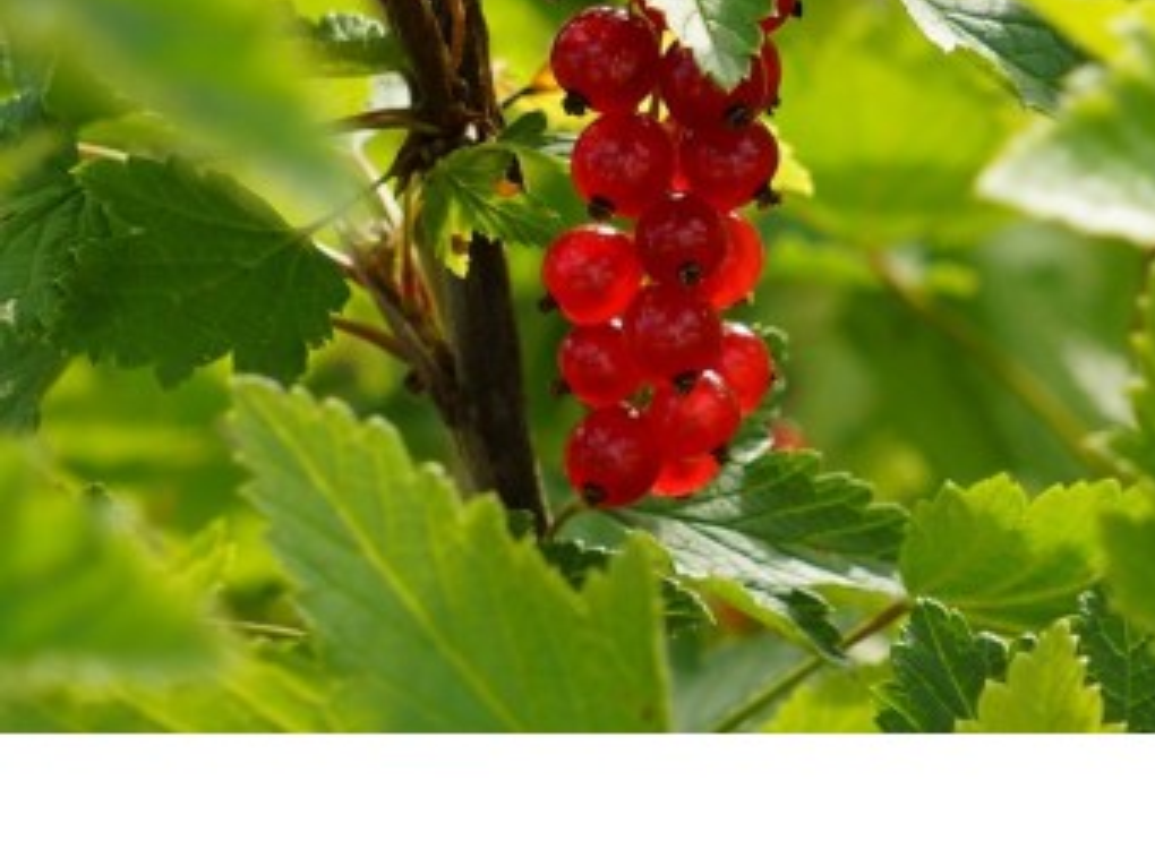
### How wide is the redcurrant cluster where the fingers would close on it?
0.7in.

